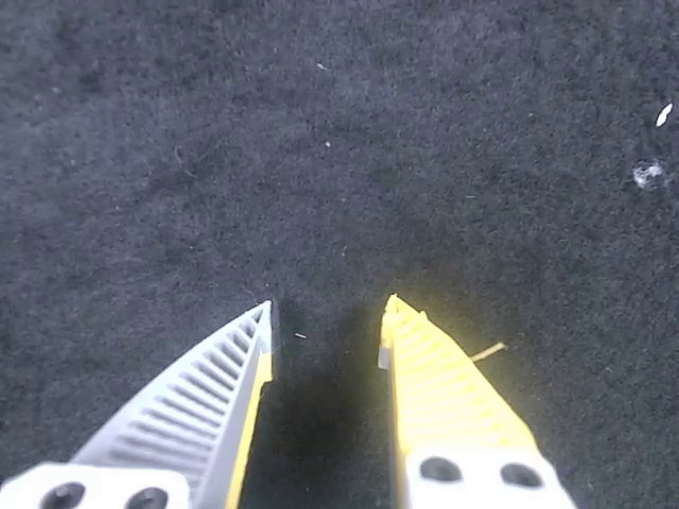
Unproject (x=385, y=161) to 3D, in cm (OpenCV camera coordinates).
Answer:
(1.6, -2.4, 13.3)

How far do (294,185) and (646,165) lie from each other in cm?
10.6

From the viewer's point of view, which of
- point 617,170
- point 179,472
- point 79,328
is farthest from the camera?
point 617,170

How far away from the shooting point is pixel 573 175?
14.2 cm

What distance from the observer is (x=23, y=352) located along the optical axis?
0.406 feet

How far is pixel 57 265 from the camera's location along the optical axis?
123 mm

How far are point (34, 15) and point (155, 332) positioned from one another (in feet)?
0.271

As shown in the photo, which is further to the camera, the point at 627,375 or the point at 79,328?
the point at 627,375

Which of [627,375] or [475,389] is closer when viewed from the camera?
[475,389]

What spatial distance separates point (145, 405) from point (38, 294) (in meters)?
0.057

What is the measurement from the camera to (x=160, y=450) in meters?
0.079

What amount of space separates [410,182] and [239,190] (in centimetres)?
4.7

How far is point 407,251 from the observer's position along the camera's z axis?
0.448 feet

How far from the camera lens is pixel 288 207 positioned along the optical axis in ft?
0.426

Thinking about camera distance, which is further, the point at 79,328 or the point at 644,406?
the point at 644,406

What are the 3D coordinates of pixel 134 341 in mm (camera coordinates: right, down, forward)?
(-47, 23, 118)

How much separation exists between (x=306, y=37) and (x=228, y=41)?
0.065 ft

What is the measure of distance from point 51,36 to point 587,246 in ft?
0.513

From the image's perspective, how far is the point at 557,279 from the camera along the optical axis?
0.476ft

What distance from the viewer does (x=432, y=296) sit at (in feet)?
0.456

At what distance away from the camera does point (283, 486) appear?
138 mm

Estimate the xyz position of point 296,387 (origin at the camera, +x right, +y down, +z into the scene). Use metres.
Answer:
(-0.009, 0.039, 0.136)

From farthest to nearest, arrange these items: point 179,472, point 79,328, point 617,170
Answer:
1. point 617,170
2. point 79,328
3. point 179,472
